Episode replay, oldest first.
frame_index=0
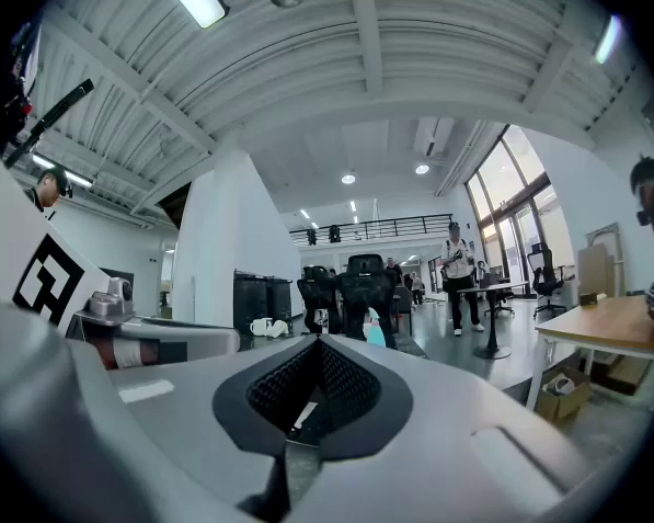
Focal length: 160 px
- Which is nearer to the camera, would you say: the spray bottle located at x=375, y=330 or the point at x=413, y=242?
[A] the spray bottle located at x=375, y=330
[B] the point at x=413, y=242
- A
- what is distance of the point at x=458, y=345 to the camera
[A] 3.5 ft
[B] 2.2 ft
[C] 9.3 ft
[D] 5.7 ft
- D
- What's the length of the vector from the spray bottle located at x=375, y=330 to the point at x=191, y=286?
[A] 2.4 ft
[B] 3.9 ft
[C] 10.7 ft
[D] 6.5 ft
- D
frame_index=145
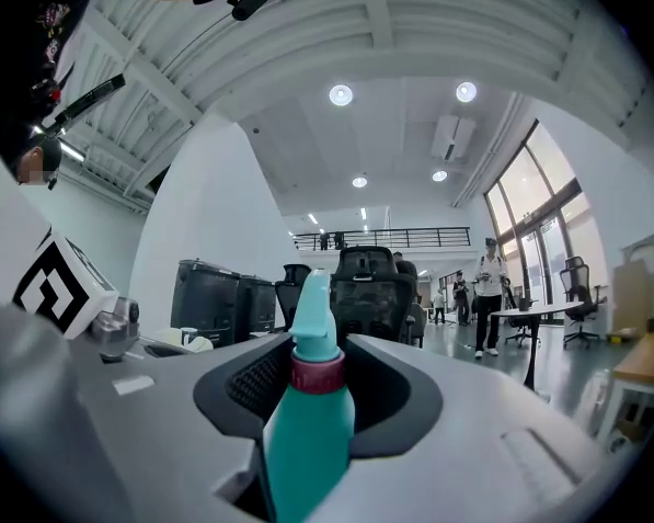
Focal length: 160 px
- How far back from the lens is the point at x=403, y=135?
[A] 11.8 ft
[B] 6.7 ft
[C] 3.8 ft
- A
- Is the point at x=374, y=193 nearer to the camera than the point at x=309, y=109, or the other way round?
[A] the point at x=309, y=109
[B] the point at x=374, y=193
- A
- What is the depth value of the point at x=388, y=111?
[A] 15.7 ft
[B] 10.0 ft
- B
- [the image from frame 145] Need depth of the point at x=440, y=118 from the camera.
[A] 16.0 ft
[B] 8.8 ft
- B
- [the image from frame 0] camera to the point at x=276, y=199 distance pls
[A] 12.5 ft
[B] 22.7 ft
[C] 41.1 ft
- B
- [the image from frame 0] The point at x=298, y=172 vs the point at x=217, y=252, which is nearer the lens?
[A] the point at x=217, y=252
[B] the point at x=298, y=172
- A
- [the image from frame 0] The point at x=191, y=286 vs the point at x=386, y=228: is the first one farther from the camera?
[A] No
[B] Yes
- A
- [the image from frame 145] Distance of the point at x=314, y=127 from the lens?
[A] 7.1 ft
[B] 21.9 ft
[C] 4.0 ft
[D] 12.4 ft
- D
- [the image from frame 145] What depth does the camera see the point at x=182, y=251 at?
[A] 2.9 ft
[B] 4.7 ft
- A
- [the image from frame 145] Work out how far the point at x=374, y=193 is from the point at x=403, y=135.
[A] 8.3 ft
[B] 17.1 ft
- A
